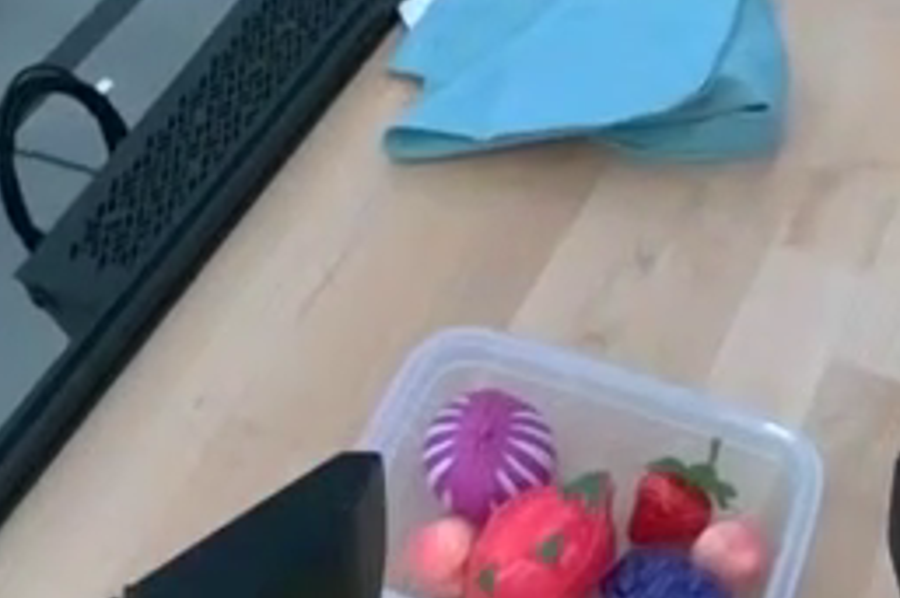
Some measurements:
Drawing a vertical line through the strawberry at column 681, row 491, how many of the purple-and-white striped ball at column 485, row 449 and the strawberry at column 681, row 491 lie strictly to its left in the picture: one or none?
A: one
B: none
A: one
If I tell a helper to swap the strawberry at column 681, row 491 with the purple-and-white striped ball at column 485, row 449, in which direction would they carry the purple-and-white striped ball at column 485, row 449 across the image, left or right?
A: left
B: right
B: right
